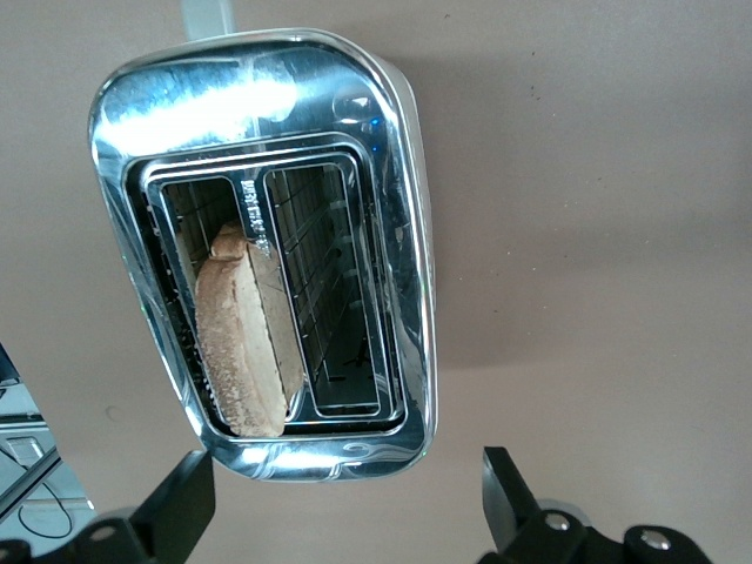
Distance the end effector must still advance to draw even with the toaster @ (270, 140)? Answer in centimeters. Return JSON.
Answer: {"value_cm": 4.4}
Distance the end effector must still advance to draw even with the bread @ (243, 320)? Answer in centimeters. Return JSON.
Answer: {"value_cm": 4.1}
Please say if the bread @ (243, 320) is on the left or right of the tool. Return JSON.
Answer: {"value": "left"}
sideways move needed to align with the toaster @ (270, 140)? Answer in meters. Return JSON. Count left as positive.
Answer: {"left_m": 0.037}
